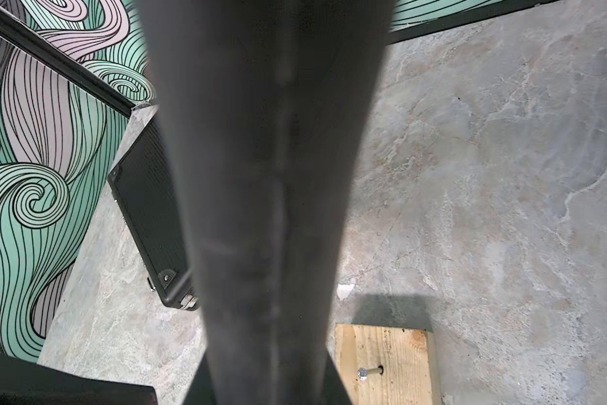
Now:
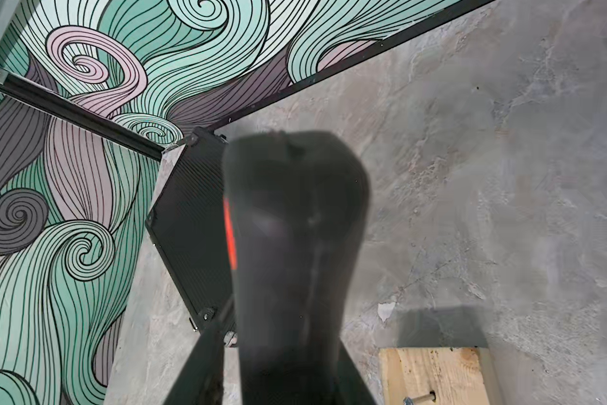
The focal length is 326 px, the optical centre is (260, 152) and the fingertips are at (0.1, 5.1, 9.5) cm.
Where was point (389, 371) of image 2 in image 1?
[343, 345]
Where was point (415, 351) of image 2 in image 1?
[369, 329]
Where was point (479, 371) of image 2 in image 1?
[425, 351]
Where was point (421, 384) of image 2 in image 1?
[371, 359]
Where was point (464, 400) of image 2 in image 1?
[408, 376]
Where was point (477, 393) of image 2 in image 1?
[421, 370]
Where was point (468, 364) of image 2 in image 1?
[417, 344]
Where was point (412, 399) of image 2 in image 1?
[363, 372]
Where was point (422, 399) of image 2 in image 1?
[370, 372]
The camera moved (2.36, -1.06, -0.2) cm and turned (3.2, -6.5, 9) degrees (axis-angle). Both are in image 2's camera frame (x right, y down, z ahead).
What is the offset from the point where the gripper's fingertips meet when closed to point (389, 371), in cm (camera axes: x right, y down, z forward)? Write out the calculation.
Match in image 1: (343, 345)
Lens distortion: small, but non-square pixels can throw off triangulation
Depth by eye ≈ 27.3 cm
Right of the camera ≈ 10.8 cm
Down from the camera ≈ 17.1 cm
From the fingertips = (right, down, depth) - fingertips = (10.8, 17.1, 27.3) - (0.1, 5.1, 9.5) = (10.7, 12.0, 17.8) cm
Between the fingers? no
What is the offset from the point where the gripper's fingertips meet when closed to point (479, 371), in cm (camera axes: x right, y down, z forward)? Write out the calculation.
Match in image 1: (425, 351)
Lens distortion: small, but non-square pixels can throw off triangulation
Depth by eye ≈ 23.6 cm
Right of the camera ≈ 15.8 cm
Down from the camera ≈ 14.8 cm
From the fingertips = (right, down, depth) - fingertips = (15.8, 14.8, 23.6) - (0.1, 5.1, 9.5) = (15.7, 9.7, 14.1) cm
Between the fingers? no
